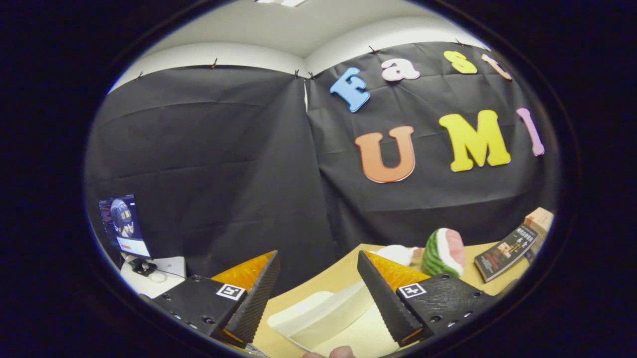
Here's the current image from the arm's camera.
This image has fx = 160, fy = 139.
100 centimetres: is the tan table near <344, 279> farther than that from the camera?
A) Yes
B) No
B
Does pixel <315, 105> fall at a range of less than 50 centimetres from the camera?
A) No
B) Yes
A
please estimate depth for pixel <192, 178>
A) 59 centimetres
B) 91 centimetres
A
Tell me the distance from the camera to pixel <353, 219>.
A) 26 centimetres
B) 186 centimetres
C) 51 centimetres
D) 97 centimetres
D
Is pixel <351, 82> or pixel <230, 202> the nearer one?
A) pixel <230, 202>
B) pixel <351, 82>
A
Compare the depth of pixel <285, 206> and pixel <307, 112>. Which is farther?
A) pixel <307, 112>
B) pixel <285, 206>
A
